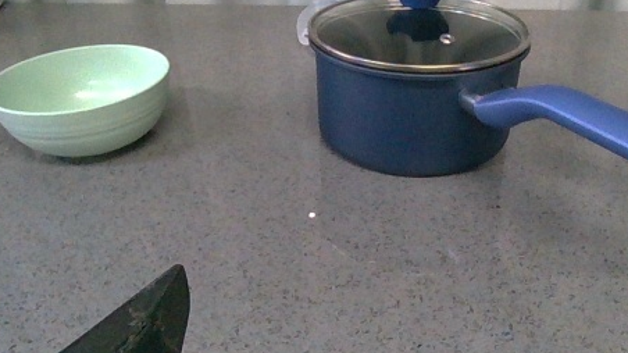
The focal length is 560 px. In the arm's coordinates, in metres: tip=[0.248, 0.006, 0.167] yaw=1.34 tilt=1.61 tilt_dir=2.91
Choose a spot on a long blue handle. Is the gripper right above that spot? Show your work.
Long blue handle: pixel (610, 136)
Spot straight below the gripper: below the image
Gap right in the image ≈ 0.115 m
Gap up in the image ≈ 0.173 m
Image right, in the arm's axes = (cos(yaw), sin(yaw)) = (cos(1.34), sin(1.34)) = (0.229, 0.973)
Image up, in the arm's axes = (-sin(yaw), cos(yaw)) = (-0.973, 0.229)
Move = gap right × image right + gap up × image up = 0.115 × (0.229, 0.973) + 0.173 × (-0.973, 0.229) = (-0.142, 0.152) m
Target = tip + move = (0.248, 0.006) + (-0.142, 0.152) = (0.106, 0.158) m
Distance to move = √((-0.142)² + 0.152²) = 0.208 m
Lined up (within 0.02 m)? 0.208 ≥ 0.02, so no
